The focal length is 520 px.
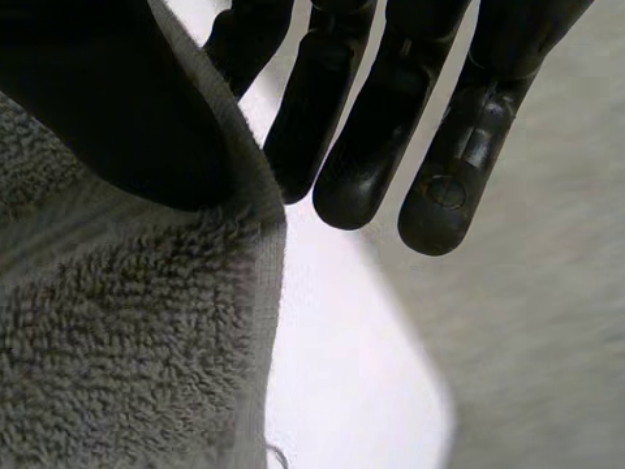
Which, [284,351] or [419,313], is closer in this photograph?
[284,351]

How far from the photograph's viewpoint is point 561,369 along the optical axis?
0.616 metres

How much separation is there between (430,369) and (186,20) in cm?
51.3

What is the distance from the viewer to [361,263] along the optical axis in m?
0.645

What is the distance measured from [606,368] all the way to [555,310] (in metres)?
0.083

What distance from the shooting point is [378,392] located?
1.772 ft

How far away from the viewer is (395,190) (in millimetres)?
632

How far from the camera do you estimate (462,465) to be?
702 mm

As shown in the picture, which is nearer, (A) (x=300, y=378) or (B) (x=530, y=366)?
(A) (x=300, y=378)

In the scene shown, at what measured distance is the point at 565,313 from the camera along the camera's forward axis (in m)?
0.597

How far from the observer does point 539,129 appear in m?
0.557

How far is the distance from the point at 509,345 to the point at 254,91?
0.432 meters

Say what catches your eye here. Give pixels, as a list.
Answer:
- towel [55, 373]

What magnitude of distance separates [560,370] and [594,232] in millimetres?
170

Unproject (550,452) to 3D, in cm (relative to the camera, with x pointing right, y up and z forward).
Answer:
(29.1, -26.9, 64.9)

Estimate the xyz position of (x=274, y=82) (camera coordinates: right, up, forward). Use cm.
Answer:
(-5.0, 19.3, 65.4)

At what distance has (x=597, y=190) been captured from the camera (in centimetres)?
55.2

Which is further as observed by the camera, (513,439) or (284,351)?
(513,439)
